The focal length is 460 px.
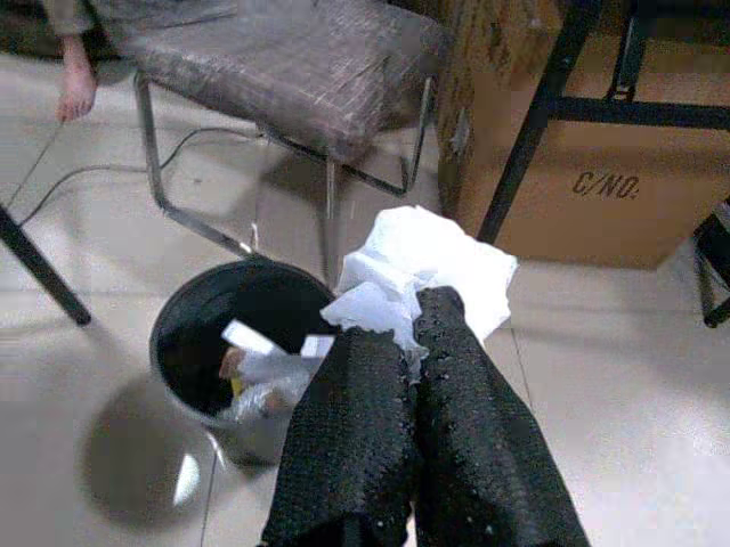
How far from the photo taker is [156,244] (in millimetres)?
922

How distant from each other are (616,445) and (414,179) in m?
0.647

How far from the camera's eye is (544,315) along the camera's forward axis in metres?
0.895

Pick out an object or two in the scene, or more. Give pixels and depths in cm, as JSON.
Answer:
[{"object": "bin", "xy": [183, 324], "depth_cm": 61.3}, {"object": "crumpled white tissue", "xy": [432, 261], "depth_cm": 9.5}]

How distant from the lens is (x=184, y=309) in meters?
0.605

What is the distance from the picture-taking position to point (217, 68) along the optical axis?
2.048 feet

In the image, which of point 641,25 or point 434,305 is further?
point 641,25

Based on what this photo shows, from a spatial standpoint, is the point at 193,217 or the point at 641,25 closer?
the point at 641,25

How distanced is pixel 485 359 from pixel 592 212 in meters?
0.885

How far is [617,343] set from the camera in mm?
871

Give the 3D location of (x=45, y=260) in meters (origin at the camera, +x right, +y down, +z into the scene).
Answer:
(-0.488, -0.017, 0.696)

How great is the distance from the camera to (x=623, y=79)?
0.535 m

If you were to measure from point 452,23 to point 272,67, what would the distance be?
2.100ft

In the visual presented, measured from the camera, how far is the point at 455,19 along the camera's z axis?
1.048 m

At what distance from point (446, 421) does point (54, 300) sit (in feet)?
2.868

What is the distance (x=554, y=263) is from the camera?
971 mm

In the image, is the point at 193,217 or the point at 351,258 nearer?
the point at 351,258

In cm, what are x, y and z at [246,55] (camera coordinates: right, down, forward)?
(-16.9, -30.3, 64.4)
